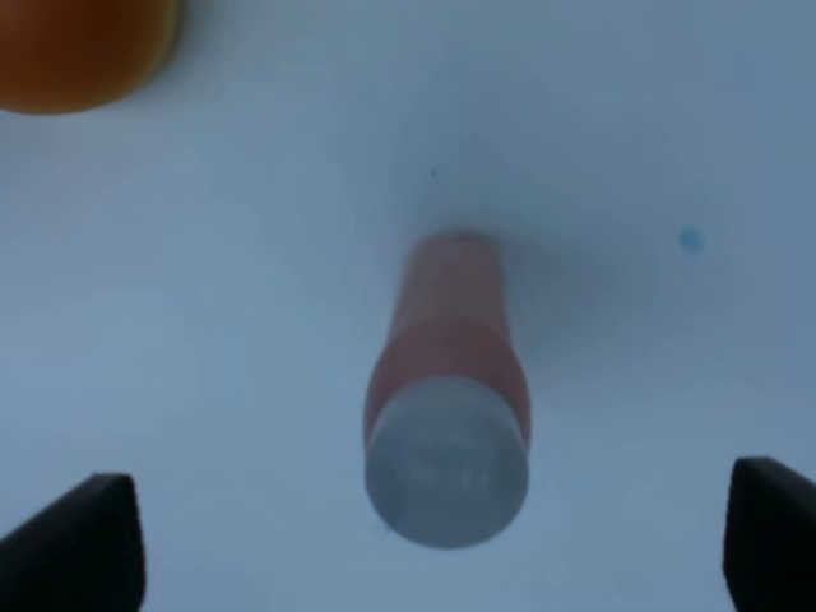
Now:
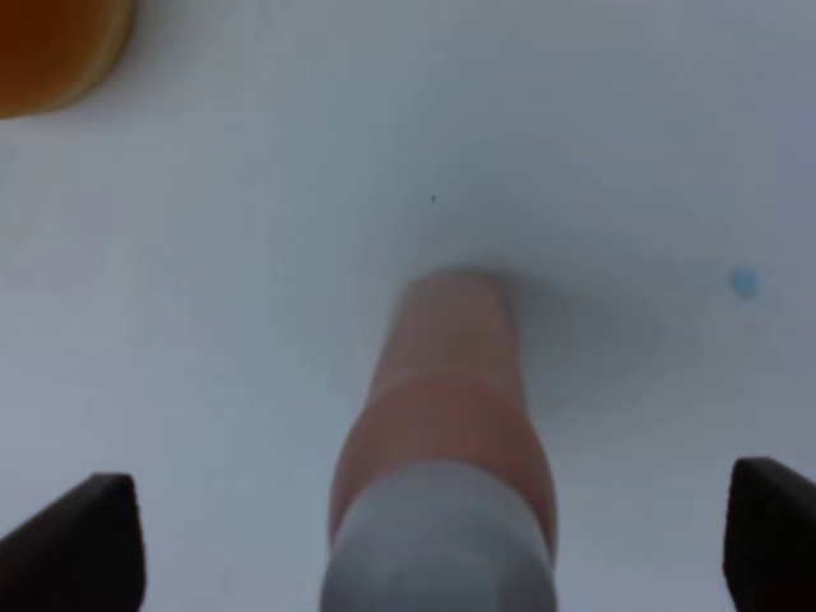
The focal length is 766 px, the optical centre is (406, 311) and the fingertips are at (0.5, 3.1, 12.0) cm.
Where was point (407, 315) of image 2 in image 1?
[414, 271]
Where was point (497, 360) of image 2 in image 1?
[486, 304]
